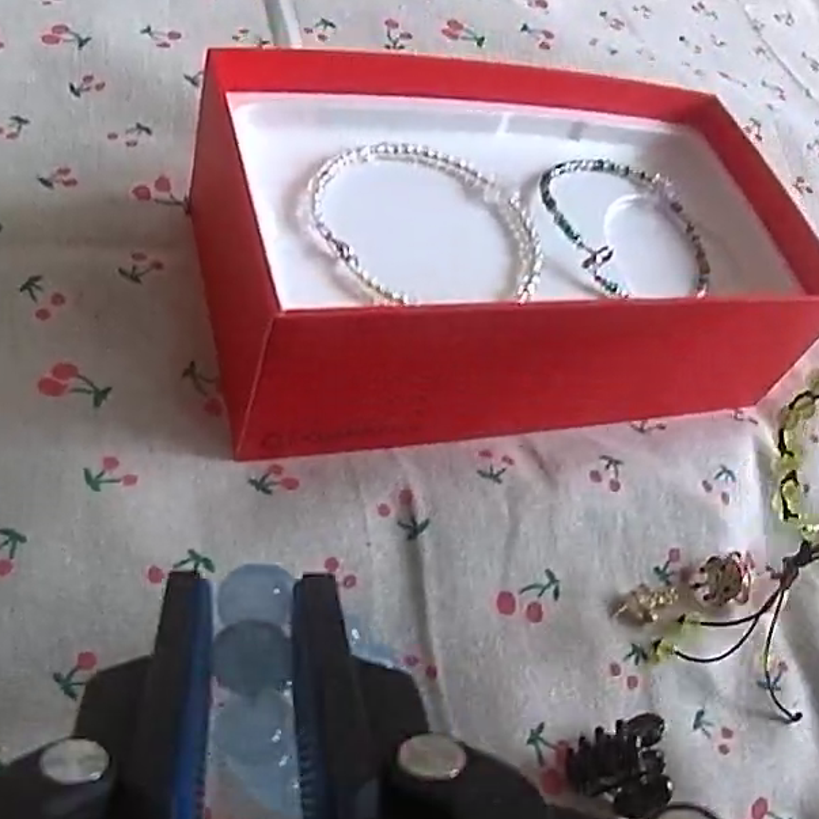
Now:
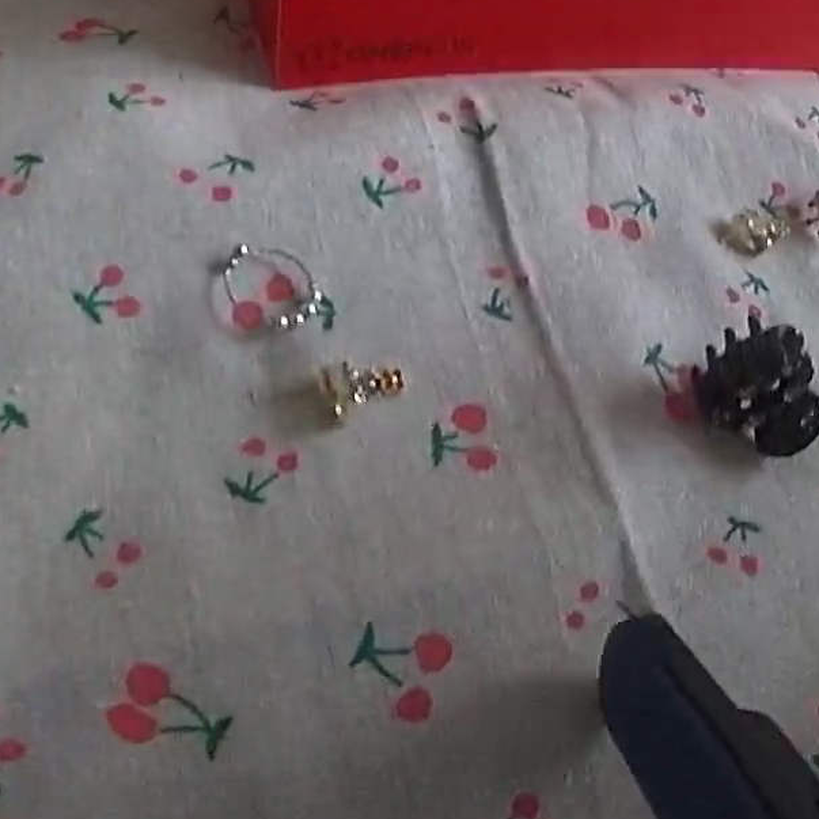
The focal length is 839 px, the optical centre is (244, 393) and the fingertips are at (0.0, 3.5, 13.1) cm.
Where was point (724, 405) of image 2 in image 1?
[589, 784]
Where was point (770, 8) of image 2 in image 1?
[697, 375]
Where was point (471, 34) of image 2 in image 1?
[418, 416]
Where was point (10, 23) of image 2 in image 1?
out of view
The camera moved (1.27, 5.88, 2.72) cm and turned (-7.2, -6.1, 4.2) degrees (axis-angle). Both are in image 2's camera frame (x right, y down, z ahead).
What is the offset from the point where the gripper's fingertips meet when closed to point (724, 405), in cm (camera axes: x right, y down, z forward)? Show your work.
In image 1: (589, 784)
Lens distortion: too large to triangulate
Depth by eye ≈ 13.4 cm
Right of the camera ≈ 8.7 cm
Down from the camera ≈ 0.2 cm
Offset = (right, down, depth) − fingertips = (8.7, 0.2, 13.4) − (0.0, 3.5, 13.1) = (8.7, -3.3, 0.3) cm
Between the fingers? no
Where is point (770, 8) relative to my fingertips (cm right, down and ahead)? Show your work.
In image 1: (697, 375)
Lens distortion: too large to triangulate
Depth by eye ≈ 16.8 cm
Right of the camera ≈ 13.6 cm
Down from the camera ≈ -9.9 cm
Offset = (right, down, depth) − fingertips = (13.6, -9.9, 16.8) − (0.0, 3.5, 13.1) = (13.6, -13.4, 3.7) cm
Between the fingers? no
